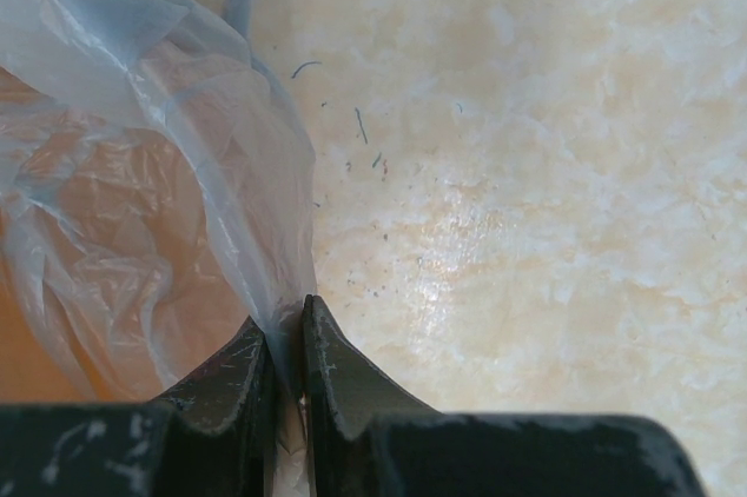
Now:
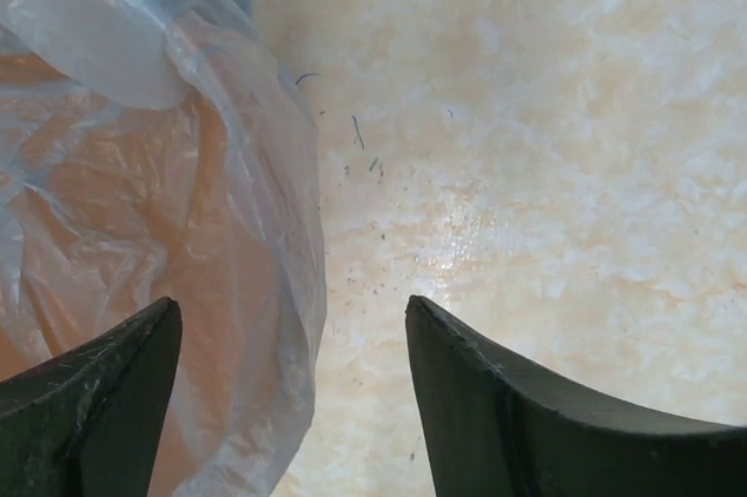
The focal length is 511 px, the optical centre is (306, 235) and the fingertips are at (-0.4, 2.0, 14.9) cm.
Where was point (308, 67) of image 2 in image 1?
[309, 55]
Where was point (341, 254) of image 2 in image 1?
[340, 255]
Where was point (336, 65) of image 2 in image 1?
[339, 53]
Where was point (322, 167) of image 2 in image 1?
[321, 164]
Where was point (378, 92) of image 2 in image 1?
[384, 83]
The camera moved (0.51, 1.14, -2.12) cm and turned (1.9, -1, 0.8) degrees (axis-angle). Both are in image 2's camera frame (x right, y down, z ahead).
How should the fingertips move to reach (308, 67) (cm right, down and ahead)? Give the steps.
Match in image 1: (309, 55)
Lens distortion: small
Corrected for the turn = (309, 55) rotated by (-1.9, 1, -0.8) degrees = (315, 74)
Shift in x = 315 - 308 = 7 px, too small to triangulate
Depth by eye ≈ 36.4 cm
Right of the camera = (x - centre x) · depth / focal length = (308 - 306) · 36.4 / 511 = 0.1 cm
Down from the camera = (y - centre y) · depth / focal length = (67 - 235) · 36.4 / 511 = -12.0 cm
Offset = (right, down, depth) - fingertips = (0.1, -12.0, 36.4) - (-0.4, 2.0, 14.9) = (0.5, -14.0, 21.5) cm
If I closed now, would that point be between the fingertips? no
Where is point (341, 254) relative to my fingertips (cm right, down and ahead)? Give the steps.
Match in image 1: (340, 255)
Lens distortion: small
Corrected for the turn = (340, 255) rotated by (-1.9, 1, -0.8) degrees = (349, 271)
Shift in y = 271 - 254 = 17 px
Pixels from centre = 271 - 235 = 36 px
Depth = (focal length · move down - pixels from centre · move ahead) / shift = (511 · 1.14 - 36 · (-2.12)) / 17 = (582.54 - (-76.32)) / 17 = 658.86 / 17 = 38.8 cm
Right of the camera = (x - centre x) · depth / focal length = (341 - 306) · 38.8 / 511 = 2.7 cm
Down from the camera = (y - centre y) · depth / focal length = (254 - 235) · 38.8 / 511 = 1.4 cm
Offset = (right, down, depth) - fingertips = (2.7, 1.4, 38.8) - (-0.4, 2.0, 14.9) = (3.1, -0.6, 23.9) cm
If I closed now, would that point be between the fingertips? no
